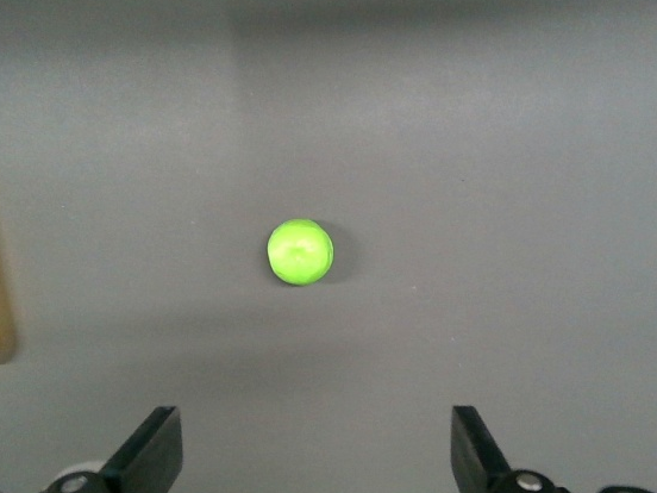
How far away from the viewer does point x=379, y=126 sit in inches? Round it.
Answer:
22 inches
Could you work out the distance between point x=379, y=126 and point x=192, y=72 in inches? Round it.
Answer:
9 inches
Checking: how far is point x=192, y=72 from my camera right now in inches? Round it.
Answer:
22 inches
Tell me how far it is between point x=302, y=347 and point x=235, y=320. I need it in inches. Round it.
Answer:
4 inches
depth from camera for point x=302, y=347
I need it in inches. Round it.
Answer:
24 inches
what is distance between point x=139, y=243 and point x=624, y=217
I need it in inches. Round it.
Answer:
24 inches
